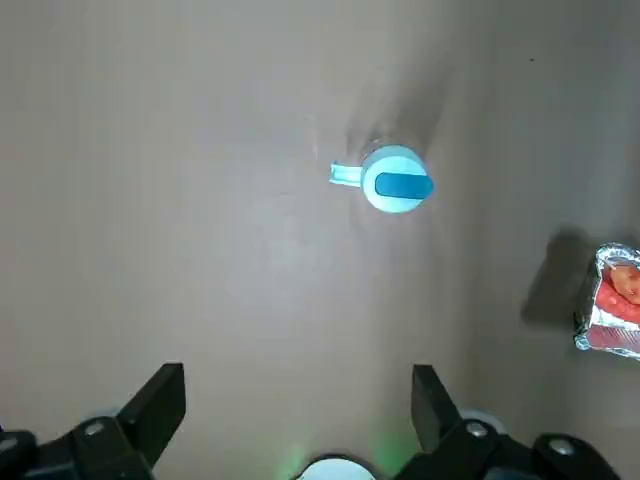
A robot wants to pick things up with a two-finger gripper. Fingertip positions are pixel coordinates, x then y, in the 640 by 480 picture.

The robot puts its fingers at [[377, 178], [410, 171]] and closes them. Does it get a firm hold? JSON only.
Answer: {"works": false, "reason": "too_narrow"}

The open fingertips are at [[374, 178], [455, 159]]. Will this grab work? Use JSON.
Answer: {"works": false, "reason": "finger_hits_object"}

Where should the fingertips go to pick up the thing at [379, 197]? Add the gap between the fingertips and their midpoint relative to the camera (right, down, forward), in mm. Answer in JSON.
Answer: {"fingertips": [[357, 198], [430, 155]], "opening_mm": 82, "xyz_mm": [71, -68, 385]}

